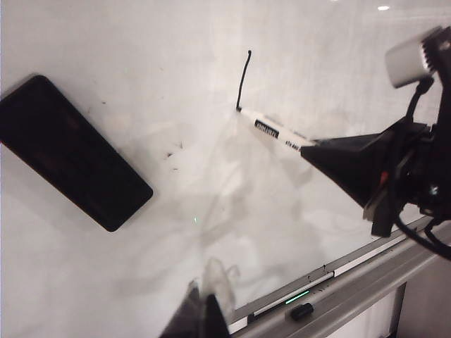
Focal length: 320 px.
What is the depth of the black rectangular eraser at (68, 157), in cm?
22.8
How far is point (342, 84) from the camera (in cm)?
41.7
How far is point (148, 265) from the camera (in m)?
0.319
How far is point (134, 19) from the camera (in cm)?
24.9
